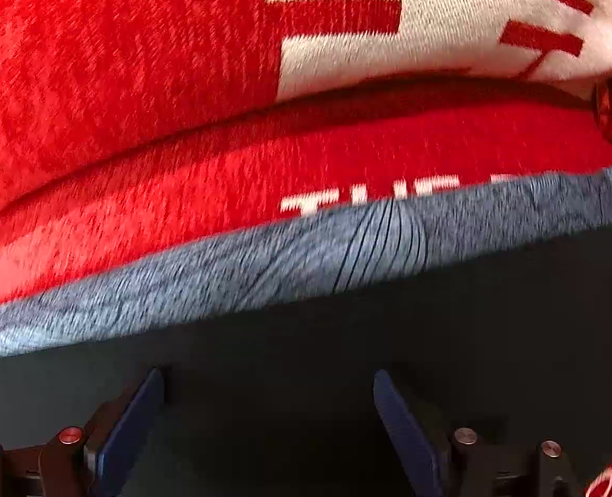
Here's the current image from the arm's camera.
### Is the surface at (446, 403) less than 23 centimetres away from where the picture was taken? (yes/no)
Yes.

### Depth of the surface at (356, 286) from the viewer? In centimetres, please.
About 12.2 centimetres.

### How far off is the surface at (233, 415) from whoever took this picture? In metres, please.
About 0.106 metres.

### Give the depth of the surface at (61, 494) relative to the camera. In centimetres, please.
About 3.8 centimetres.

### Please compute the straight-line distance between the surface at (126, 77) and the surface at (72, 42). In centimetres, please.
About 3.0 centimetres.

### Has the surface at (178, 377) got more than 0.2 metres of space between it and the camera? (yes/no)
No.

